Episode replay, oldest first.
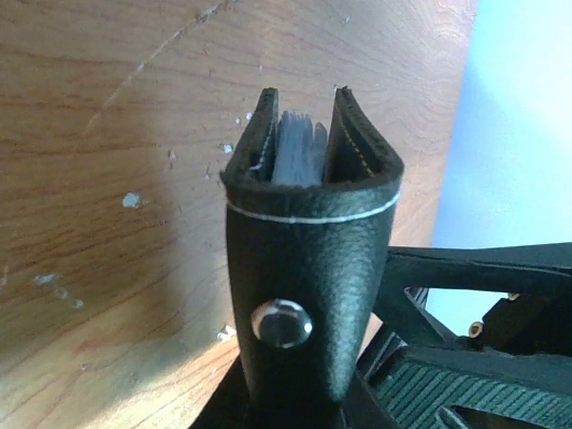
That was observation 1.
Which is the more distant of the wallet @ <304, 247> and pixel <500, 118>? pixel <500, 118>
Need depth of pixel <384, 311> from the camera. 0.133 metres
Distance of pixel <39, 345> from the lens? 0.092 metres
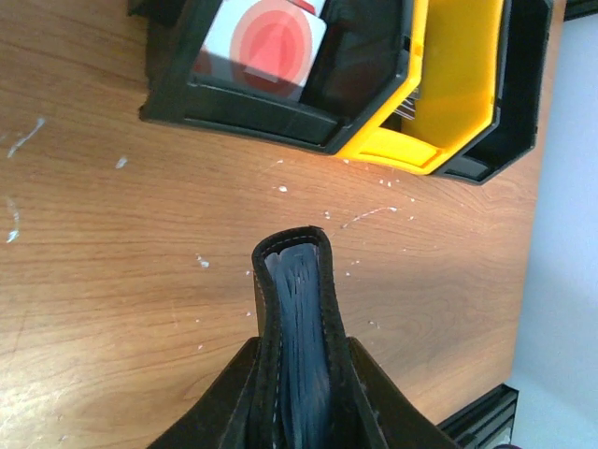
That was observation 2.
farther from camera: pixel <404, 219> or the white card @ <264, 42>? pixel <404, 219>
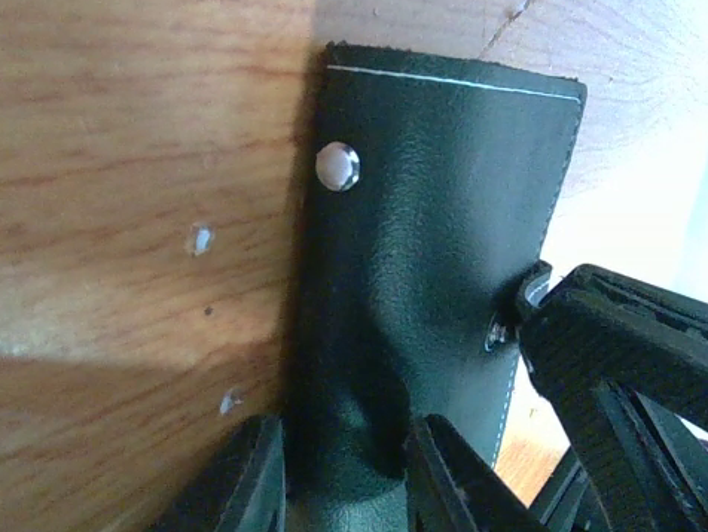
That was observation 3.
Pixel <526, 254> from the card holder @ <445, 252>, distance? 0.038 metres
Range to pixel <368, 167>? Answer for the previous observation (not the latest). 0.308 metres
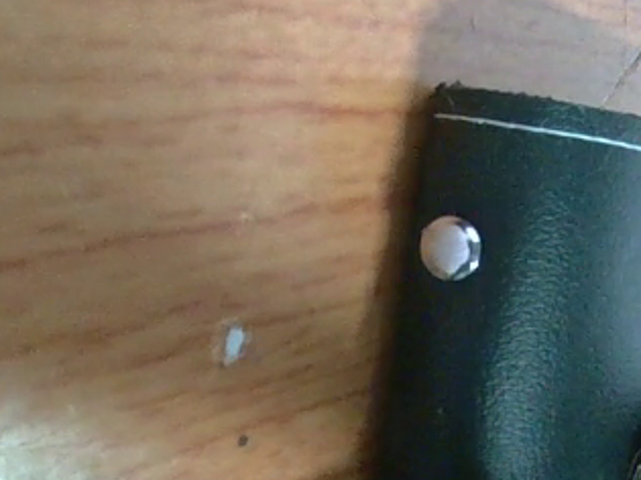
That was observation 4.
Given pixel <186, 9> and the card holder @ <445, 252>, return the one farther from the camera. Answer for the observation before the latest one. the card holder @ <445, 252>
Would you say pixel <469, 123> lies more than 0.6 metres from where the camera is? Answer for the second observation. no
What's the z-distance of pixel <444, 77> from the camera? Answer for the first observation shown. 0.447 metres
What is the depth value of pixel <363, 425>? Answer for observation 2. 0.060 metres
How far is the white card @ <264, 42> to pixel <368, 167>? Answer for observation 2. 0.146 metres
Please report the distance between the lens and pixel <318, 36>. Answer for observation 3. 0.080 metres
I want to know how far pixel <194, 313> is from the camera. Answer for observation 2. 0.211 metres
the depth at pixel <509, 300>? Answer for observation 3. 0.121 metres
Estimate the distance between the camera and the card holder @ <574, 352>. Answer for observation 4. 0.088 metres
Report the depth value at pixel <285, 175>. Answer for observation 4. 0.075 metres
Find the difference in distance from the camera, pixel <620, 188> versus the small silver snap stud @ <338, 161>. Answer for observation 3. 0.199 metres
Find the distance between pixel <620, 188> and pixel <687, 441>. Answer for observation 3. 0.188 metres
